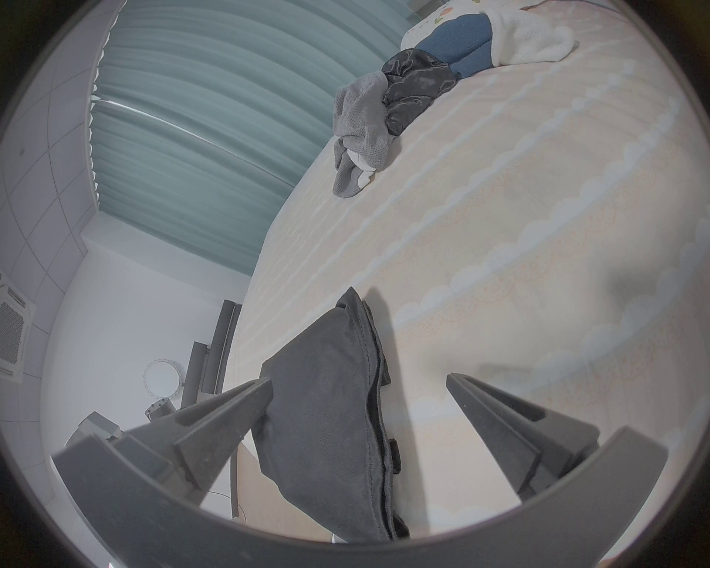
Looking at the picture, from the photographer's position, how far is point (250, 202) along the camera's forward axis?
161.9cm

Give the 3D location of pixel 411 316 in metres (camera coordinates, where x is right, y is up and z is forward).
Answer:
(0.048, -0.026, 0.156)

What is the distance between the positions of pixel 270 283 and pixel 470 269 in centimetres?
63.8

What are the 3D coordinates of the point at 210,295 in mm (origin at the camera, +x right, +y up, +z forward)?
(-1866, -142, 2134)

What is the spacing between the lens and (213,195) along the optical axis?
58.99 inches

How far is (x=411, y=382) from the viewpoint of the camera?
0.13 meters

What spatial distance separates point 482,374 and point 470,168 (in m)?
0.18

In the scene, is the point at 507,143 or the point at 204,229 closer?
the point at 507,143

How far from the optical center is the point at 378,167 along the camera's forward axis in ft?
0.91

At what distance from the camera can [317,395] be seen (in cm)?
18.5

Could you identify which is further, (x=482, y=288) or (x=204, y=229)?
(x=204, y=229)

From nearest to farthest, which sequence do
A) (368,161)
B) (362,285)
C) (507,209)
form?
(507,209) → (362,285) → (368,161)

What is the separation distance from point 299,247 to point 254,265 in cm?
224.5

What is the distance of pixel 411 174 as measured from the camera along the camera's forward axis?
22.3 centimetres

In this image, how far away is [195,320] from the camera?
2.11 metres

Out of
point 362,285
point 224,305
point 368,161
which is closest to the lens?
point 362,285

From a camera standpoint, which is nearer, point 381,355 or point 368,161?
point 381,355

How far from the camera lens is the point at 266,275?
76.9cm

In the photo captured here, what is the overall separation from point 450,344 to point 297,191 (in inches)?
47.48

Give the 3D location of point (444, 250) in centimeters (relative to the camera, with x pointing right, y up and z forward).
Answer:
(7.6, 2.9, 15.2)

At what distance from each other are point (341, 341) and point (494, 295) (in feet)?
0.45

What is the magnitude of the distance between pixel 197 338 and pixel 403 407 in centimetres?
291.7

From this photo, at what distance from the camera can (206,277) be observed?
2.13 meters
